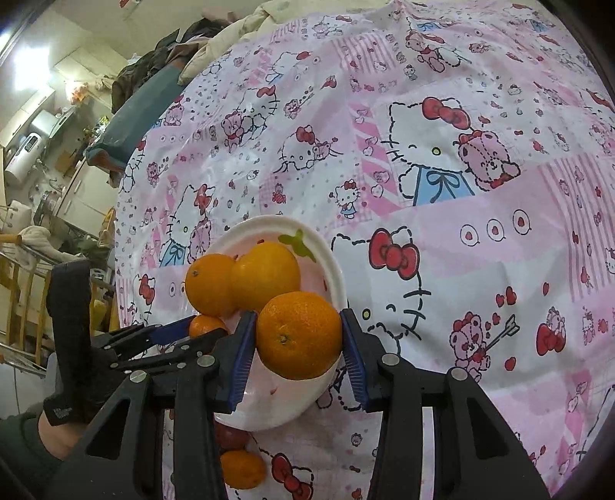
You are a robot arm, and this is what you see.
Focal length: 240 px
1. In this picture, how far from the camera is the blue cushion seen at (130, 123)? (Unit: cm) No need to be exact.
about 38 cm
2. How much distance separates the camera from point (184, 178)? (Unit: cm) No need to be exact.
about 35 cm
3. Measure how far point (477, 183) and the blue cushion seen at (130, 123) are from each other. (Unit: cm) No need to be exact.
about 63 cm
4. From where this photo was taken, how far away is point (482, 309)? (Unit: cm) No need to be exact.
about 11 cm
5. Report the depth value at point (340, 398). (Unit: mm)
about 143 mm
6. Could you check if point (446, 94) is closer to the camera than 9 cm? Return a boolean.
false
